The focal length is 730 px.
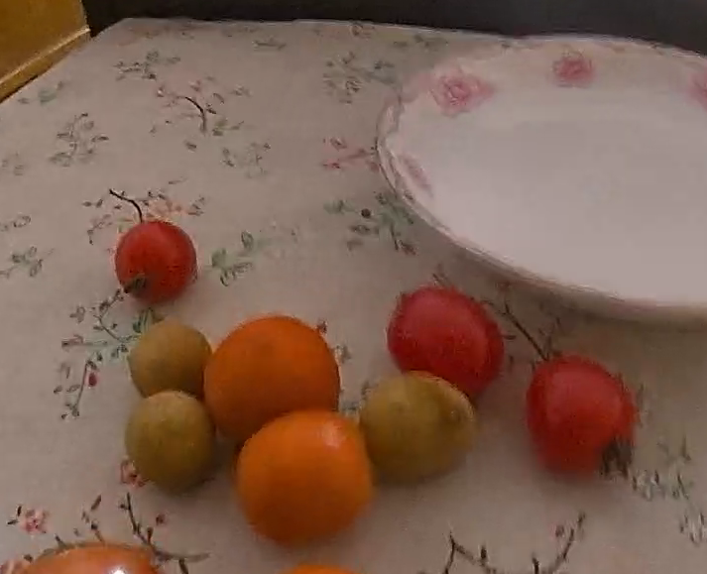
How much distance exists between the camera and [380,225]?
0.278 meters

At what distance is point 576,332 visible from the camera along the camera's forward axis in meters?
0.226

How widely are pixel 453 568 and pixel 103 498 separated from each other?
3.94 inches

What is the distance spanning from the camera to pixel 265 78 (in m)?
0.385

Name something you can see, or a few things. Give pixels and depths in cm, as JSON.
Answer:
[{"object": "empty white flowered plate", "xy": [629, 193], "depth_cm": 27.0}]

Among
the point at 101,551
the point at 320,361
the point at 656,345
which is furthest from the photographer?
the point at 656,345

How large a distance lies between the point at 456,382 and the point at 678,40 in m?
0.263

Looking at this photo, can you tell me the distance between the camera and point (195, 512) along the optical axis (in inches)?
7.49

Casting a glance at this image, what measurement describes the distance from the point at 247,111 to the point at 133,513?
0.734 feet

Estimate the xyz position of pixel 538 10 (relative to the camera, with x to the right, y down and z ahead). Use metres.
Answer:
(0.099, -0.156, 0.379)

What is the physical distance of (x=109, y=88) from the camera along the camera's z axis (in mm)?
401

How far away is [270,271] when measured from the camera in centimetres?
26.4

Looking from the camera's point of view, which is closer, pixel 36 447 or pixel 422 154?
pixel 36 447

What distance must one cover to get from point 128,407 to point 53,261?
94 mm

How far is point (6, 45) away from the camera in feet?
2.676

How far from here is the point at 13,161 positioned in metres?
0.352

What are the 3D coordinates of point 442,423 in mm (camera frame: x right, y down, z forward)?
(22, 34, 181)

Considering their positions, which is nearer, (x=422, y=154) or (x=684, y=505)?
(x=684, y=505)
